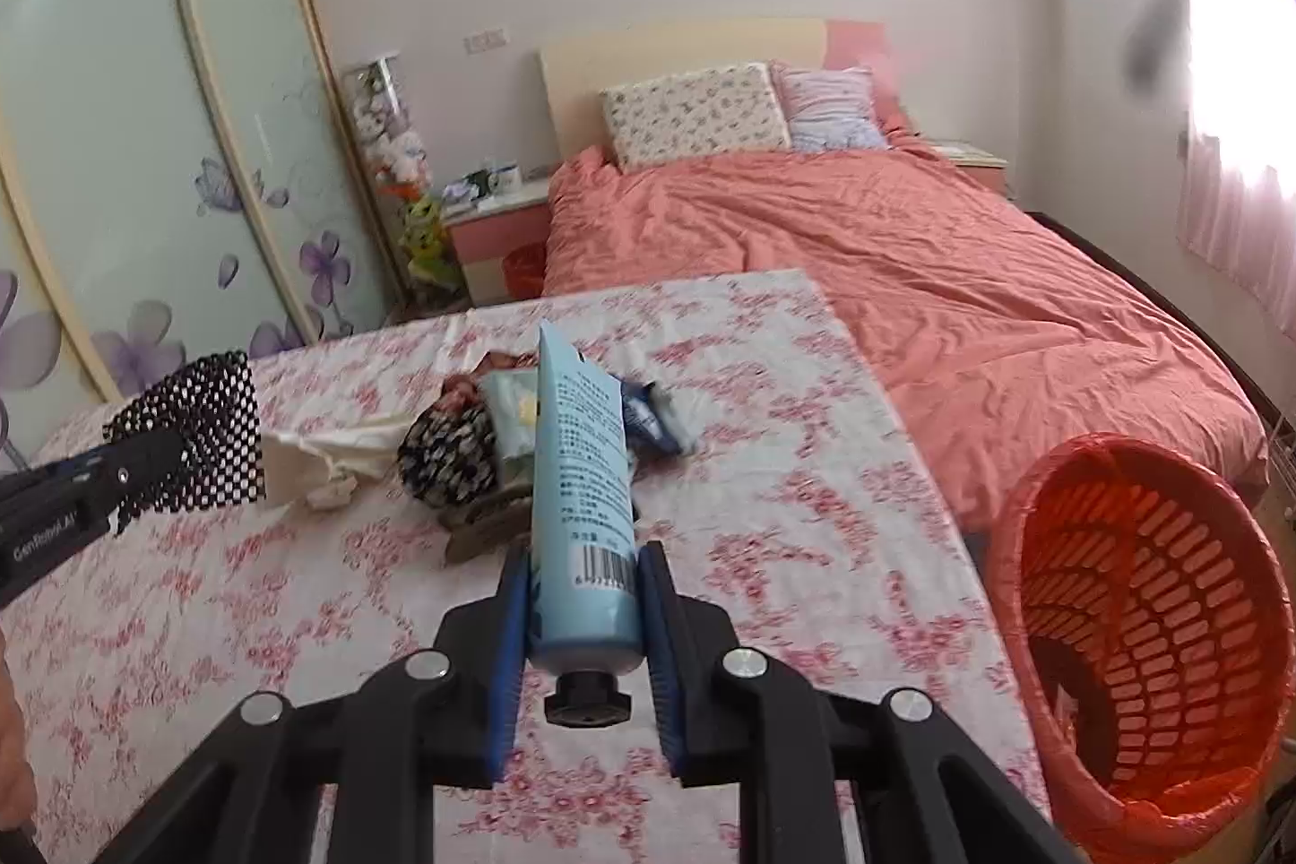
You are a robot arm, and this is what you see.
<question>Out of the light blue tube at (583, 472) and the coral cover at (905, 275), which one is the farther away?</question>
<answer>coral cover</answer>
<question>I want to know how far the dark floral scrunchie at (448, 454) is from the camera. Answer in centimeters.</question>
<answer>29</answer>
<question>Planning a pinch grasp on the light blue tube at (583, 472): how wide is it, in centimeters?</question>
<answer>2</answer>
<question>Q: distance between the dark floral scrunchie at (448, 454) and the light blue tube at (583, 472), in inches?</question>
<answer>7</answer>
